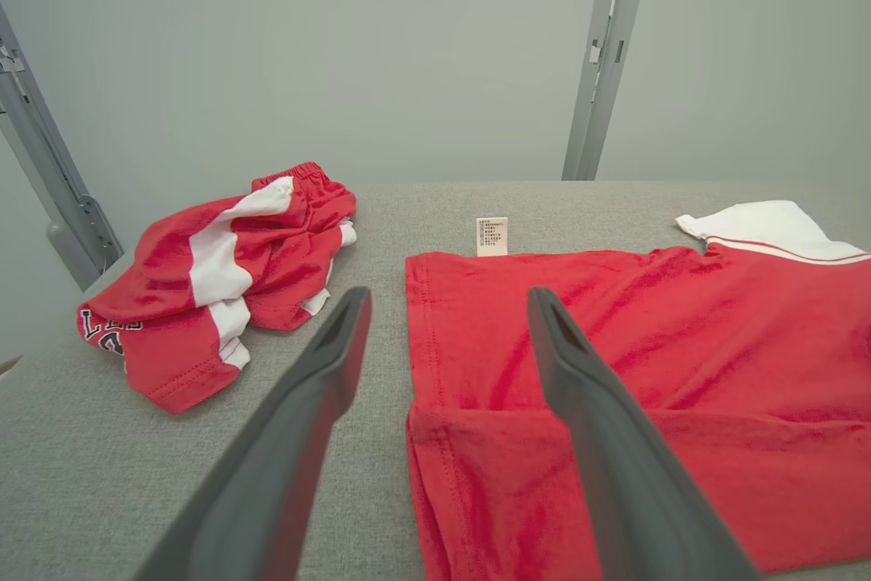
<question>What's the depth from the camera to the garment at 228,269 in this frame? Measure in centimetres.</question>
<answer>~25.8 centimetres</answer>
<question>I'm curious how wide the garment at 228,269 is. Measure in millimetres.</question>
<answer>~100 millimetres</answer>
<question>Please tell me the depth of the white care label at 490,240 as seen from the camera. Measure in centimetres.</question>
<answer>~32.0 centimetres</answer>
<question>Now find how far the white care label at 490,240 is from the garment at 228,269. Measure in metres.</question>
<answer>~0.194 metres</answer>
